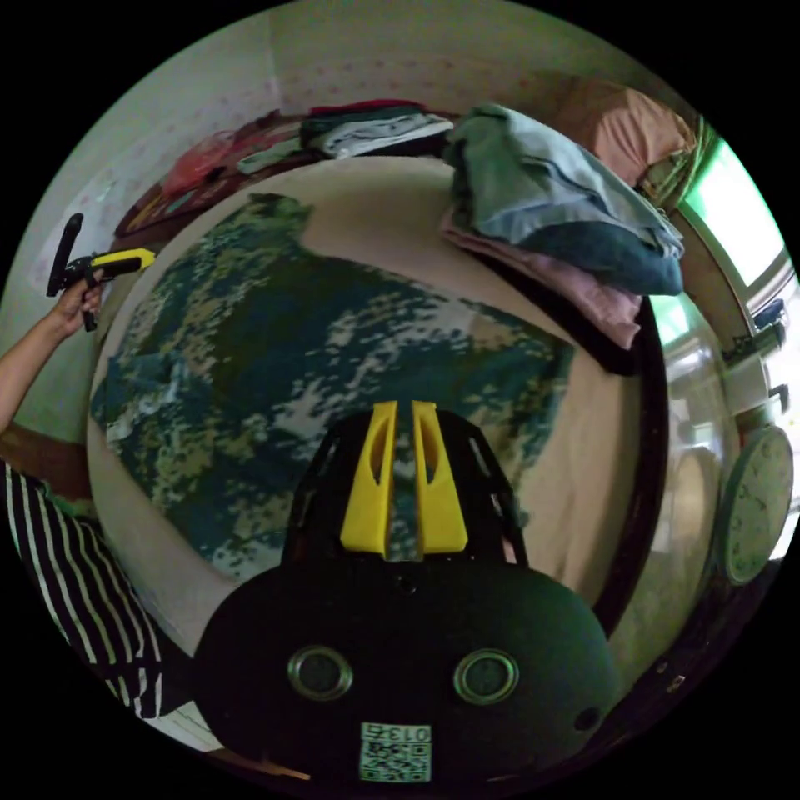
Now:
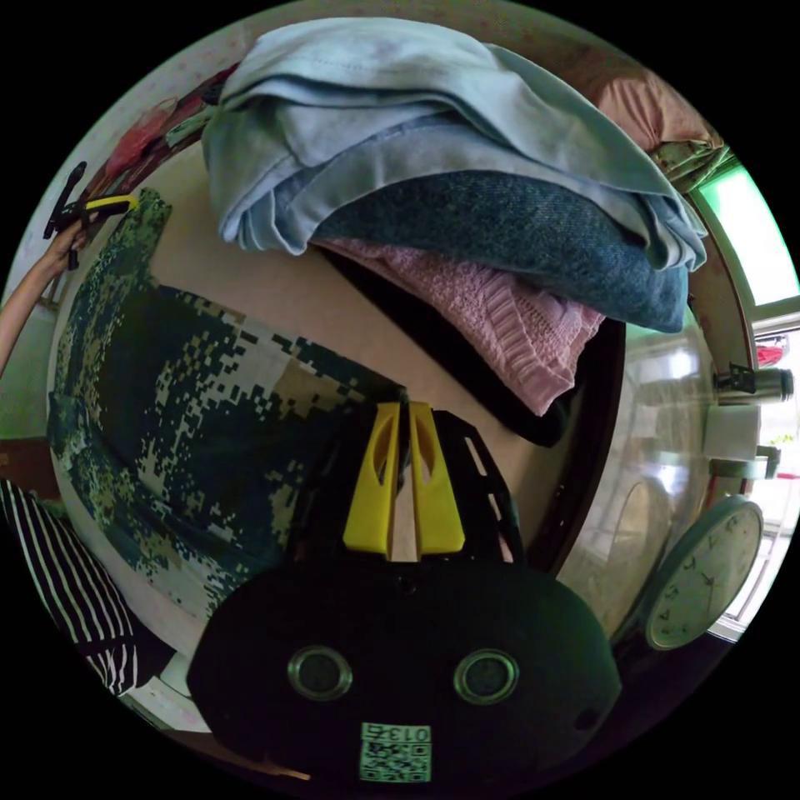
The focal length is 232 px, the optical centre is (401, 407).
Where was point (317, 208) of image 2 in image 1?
[534, 220]
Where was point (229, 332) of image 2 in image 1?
[421, 294]
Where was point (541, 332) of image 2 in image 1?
[615, 303]
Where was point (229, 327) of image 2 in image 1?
[420, 290]
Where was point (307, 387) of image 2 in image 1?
[492, 331]
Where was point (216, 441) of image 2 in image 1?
[414, 371]
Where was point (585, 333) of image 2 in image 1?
[634, 307]
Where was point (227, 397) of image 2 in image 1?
[426, 337]
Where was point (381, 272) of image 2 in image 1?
[525, 269]
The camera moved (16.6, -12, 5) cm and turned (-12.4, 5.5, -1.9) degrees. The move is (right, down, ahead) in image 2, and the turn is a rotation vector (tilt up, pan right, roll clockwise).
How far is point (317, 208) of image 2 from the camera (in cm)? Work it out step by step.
Same point in image 1: (534, 220)
Lens distortion: too large to triangulate
Depth by eye ≈ 8.4 cm
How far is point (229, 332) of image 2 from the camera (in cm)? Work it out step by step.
Same point in image 1: (421, 294)
Lens distortion: too large to triangulate
Depth by eye ≈ 17.8 cm
